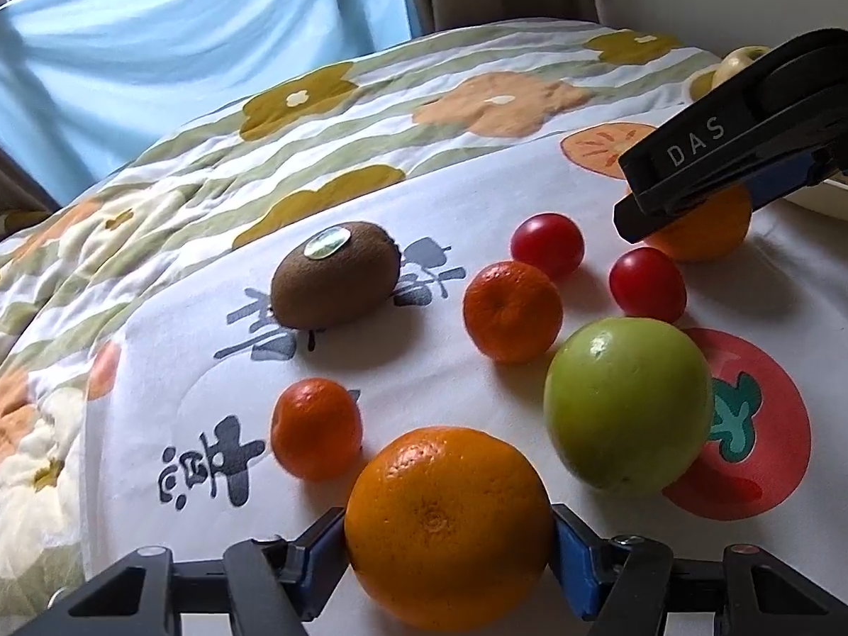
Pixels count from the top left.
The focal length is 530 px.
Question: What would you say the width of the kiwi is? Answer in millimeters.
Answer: 44

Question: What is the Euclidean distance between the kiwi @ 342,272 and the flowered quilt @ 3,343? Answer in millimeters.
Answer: 861

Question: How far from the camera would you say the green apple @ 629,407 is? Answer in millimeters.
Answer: 140

